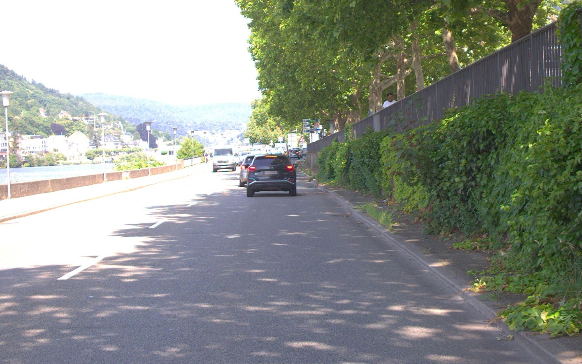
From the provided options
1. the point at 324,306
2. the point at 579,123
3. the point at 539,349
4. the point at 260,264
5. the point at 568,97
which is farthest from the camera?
the point at 260,264

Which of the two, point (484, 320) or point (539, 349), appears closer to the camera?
point (539, 349)

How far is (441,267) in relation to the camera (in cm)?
1286

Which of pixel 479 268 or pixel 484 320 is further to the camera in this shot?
pixel 479 268

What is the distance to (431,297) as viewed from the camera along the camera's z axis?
1092 centimetres

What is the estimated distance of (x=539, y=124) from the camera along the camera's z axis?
11398 mm

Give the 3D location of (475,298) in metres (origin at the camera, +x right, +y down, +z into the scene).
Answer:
(1.84, 1.18, 10.27)

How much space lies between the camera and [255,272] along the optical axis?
13228 mm

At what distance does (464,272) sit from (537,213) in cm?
215

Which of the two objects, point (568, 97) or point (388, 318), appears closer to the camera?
point (388, 318)

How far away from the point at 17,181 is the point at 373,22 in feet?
77.8

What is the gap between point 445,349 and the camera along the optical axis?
26.2 feet

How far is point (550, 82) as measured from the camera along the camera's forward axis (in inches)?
513

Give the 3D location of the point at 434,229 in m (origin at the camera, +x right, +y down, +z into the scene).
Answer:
(2.35, 0.82, 16.79)

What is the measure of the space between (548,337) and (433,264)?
17.9ft

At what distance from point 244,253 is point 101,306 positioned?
222 inches

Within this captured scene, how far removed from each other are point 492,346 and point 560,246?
1.93m

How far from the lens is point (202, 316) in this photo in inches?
385

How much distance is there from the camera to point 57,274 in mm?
13214

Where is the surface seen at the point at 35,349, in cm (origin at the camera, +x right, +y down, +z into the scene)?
(-197, 132, 806)

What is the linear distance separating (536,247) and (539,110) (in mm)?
1798

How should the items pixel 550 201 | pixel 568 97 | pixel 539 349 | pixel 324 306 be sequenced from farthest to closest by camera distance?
pixel 568 97, pixel 324 306, pixel 550 201, pixel 539 349

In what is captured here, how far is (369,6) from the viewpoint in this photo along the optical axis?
26349mm
